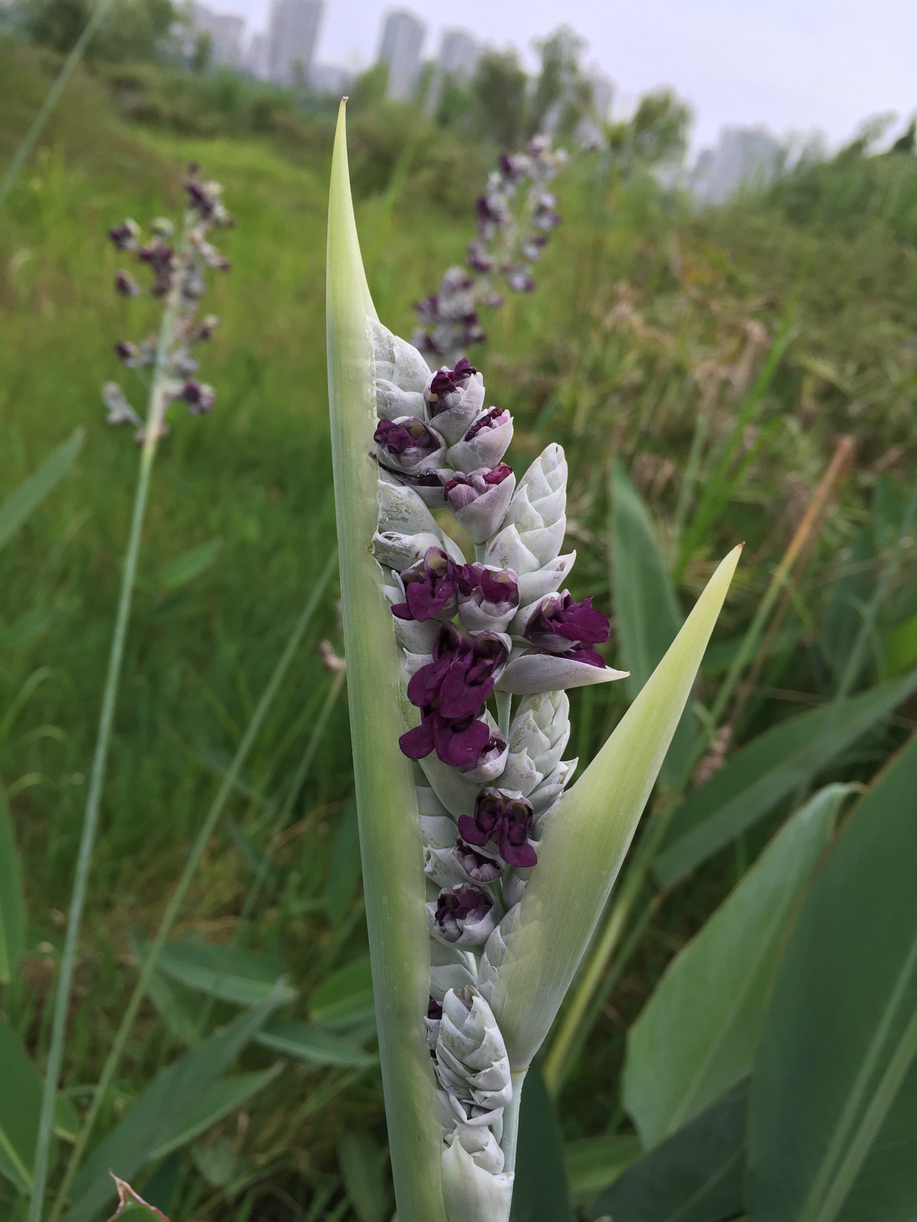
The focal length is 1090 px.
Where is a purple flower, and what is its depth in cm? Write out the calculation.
Position in the image: (501, 826)
Edge pixels: (476, 802), (537, 860)
Size in the image = √((537 − 476)² + (860 − 802)²) = 84 px
Actual size ≈ 1.8 cm
Depth = focal length × actual size / size in the image = 1090 × 1.8 / 84 = 23.4 cm
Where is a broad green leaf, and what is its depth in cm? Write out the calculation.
Position in the image: (594, 837)
Edge pixels: (510, 1061), (737, 548)
Size in the image = √((737 − 510)² + (1061 − 548)²) = 561 px
Actual size ≈ 11.8 cm
Depth = focal length × actual size / size in the image = 1090 × 11.8 / 561 = 22.9 cm
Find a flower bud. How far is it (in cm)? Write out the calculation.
Position in the image: (554, 671)
Edge pixels: (500, 675), (626, 671)
Size in the image = √((626 − 500)² + (675 − 671)²) = 126 px
Actual size ≈ 2.7 cm
Depth = focal length × actual size / size in the image = 1090 × 2.7 / 126 = 23.4 cm
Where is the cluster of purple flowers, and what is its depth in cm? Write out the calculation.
Position in the image: (176, 297)
Edge pixels: (142, 439), (193, 163)
Size in the image = √((193 − 142)² + (439 − 163)²) = 281 px
Actual size ≈ 16.5 cm
Depth = focal length × actual size / size in the image = 1090 × 16.5 / 281 = 64.0 cm
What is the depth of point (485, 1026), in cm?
22.2
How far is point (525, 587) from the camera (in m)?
0.234
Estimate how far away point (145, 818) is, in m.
0.653
